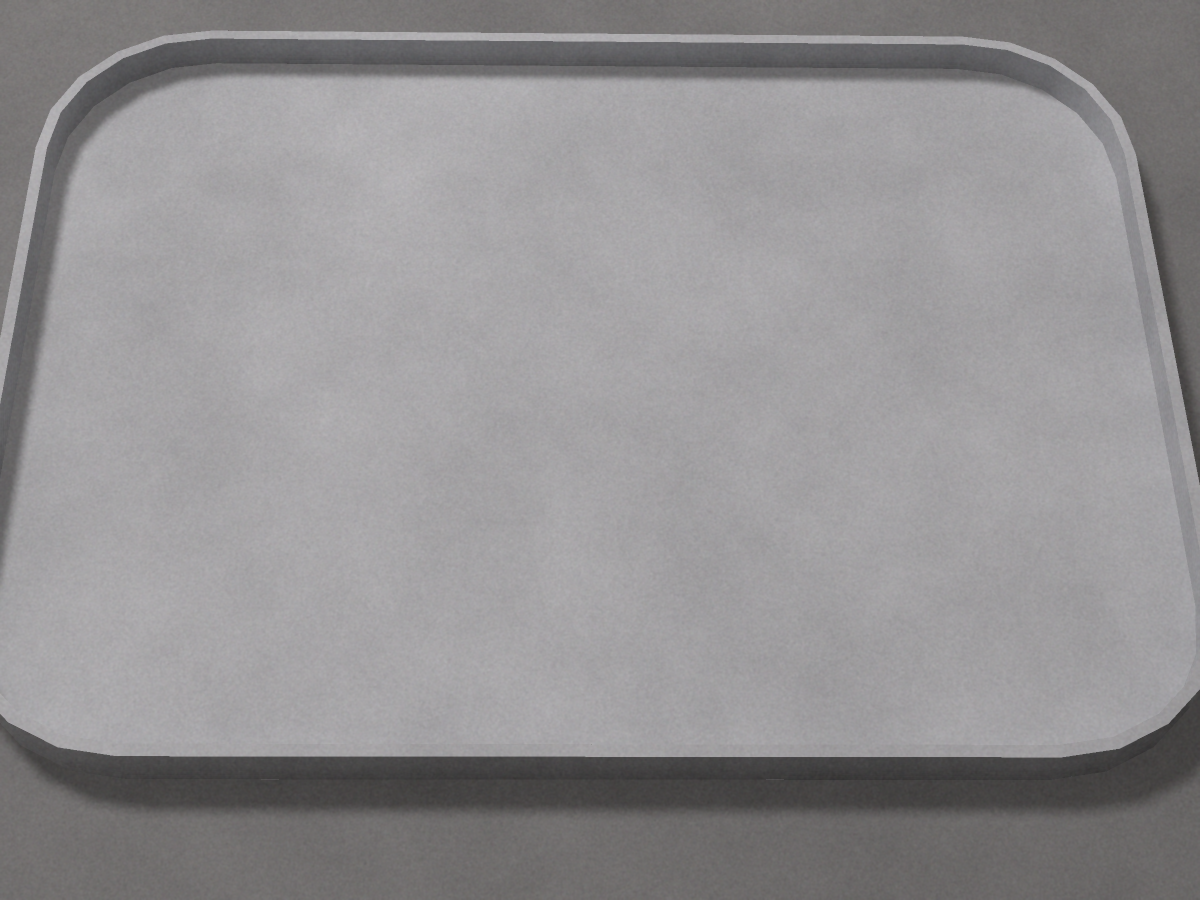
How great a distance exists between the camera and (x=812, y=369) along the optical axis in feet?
1.643

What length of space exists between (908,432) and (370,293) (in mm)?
140

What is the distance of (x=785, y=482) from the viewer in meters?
0.483

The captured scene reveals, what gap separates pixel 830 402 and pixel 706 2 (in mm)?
141

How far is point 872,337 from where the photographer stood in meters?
0.506

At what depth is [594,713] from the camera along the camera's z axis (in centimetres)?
45.0

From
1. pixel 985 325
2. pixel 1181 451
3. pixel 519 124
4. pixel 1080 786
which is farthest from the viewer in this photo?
pixel 519 124

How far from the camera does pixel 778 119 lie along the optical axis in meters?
0.544

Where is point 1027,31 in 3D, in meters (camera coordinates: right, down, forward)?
(0.121, -0.119, 0.568)

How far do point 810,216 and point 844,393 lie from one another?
0.056 metres

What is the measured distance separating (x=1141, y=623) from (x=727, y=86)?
0.616 feet

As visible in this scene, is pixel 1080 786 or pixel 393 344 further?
pixel 393 344

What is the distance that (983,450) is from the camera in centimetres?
48.9

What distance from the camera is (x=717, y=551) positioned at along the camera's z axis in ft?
1.551

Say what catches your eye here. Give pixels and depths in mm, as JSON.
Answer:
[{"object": "tray", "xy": [591, 415], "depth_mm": 492}]

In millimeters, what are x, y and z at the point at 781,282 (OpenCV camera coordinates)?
(47, -43, 515)

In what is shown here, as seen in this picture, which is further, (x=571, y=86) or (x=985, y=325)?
(x=571, y=86)

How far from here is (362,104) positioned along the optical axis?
1.787 feet
